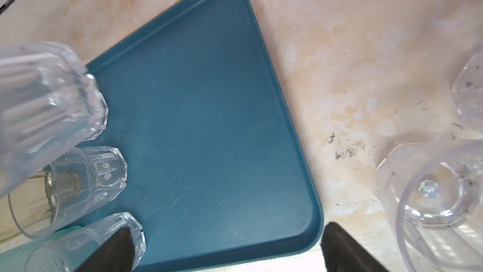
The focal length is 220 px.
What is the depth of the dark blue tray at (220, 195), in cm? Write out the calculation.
Actual size ≈ 28.4 cm
Edge pixels: (135, 32), (214, 266)
Size in pixels = √((214 − 135)² + (266 − 32)²) = 247 px
Distance = focal length × actual size ÷ size in pixels = 220 × 28.4 ÷ 247 = 25.3 cm
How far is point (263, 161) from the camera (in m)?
0.227
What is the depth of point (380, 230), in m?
0.190
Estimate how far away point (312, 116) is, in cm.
21.3
